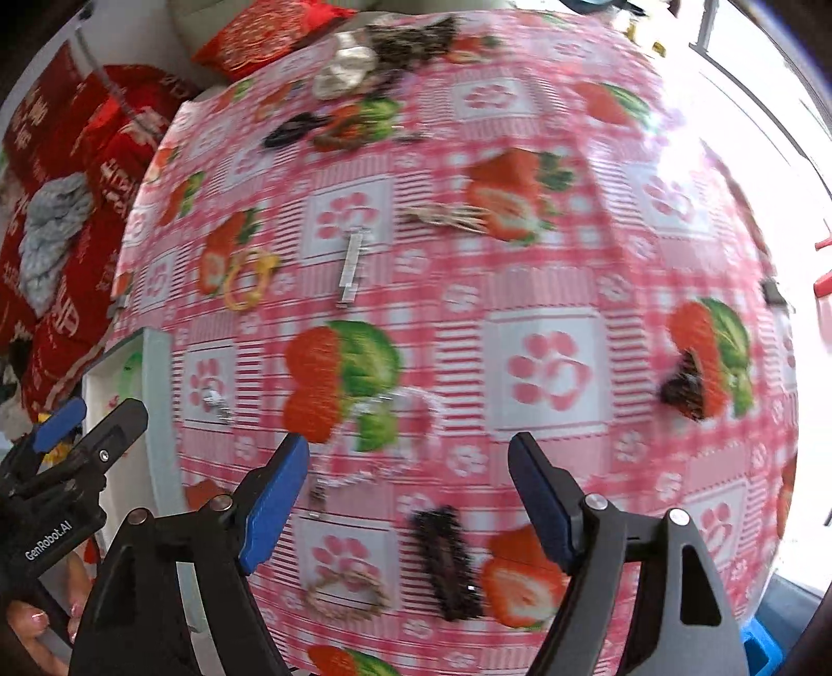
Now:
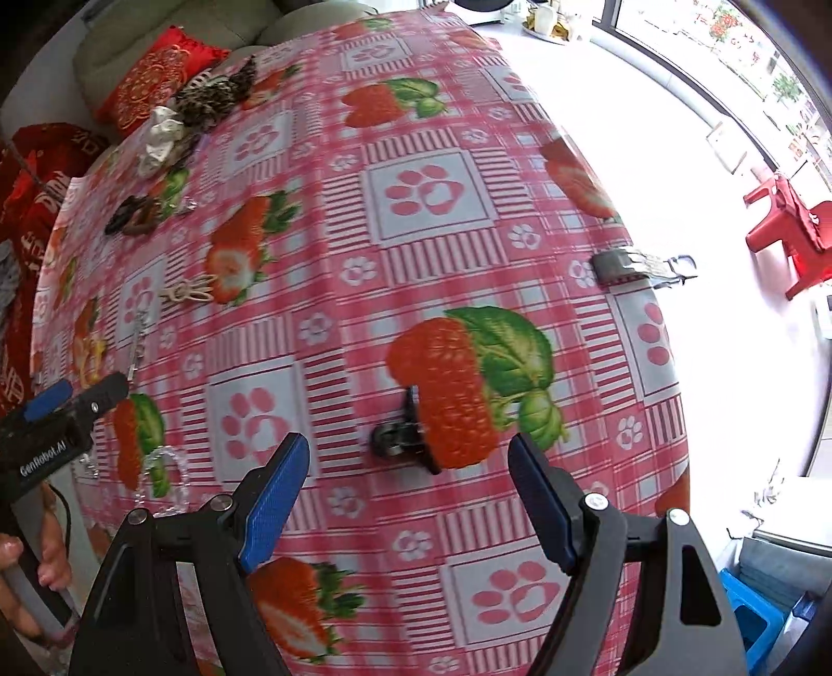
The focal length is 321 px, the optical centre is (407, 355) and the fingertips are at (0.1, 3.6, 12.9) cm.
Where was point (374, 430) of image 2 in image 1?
[662, 383]
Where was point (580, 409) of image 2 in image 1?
[759, 388]
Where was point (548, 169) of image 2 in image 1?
[735, 206]
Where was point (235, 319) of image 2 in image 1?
[524, 259]
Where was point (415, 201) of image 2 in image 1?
[667, 204]
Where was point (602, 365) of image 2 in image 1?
[769, 359]
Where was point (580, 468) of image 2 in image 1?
[757, 429]
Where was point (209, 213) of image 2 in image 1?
[452, 147]
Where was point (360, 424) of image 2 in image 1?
[652, 376]
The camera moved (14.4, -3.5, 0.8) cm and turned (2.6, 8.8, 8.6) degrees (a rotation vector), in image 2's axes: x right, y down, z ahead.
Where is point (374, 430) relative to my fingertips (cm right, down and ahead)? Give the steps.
Match in image 1: (662, 383)
Lens distortion: too large to triangulate
Estimated depth ~ 15.7 cm
Right of the camera ~ -1.7 cm
Down from the camera ~ 3.8 cm
Offset = (right, down, depth) - fingertips = (-1.7, 3.8, 15.7) - (0.1, 3.6, 12.9) = (-1.8, 0.2, 2.8) cm
If I closed now, would that point be between the fingertips? no
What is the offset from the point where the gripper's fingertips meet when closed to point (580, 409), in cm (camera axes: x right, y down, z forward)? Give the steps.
Match in image 1: (759, 388)
Lens distortion: too large to triangulate
Estimated depth ~ 14.7 cm
Right of the camera ~ 8.9 cm
Down from the camera ~ 2.8 cm
Offset = (right, down, depth) - fingertips = (8.9, 2.8, 14.7) - (0.1, 3.6, 12.9) = (8.8, -0.8, 1.8) cm
If I closed now, would that point be between the fingertips? no
